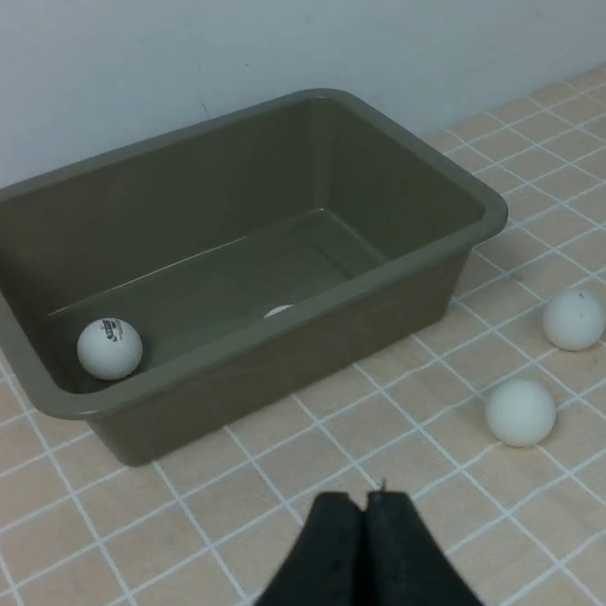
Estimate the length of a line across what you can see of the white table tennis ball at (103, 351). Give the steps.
Physical span ≈ 4.0 cm
Endpoints: (80, 363), (138, 334)
Span in pixels = √((138 − 80)² + (363 − 334)²) = 65 px
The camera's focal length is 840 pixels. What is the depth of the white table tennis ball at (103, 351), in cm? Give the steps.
Depth = focal length × physical span / span in pixels = 840 × 4.0 / 65 = 51.7 cm
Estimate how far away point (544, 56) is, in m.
0.791
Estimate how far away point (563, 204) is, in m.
0.713
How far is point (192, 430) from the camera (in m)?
0.504
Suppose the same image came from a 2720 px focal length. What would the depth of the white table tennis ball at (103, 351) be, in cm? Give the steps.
Depth = focal length × physical span / span in pixels = 2720 × 4.0 / 65 = 167.4 cm
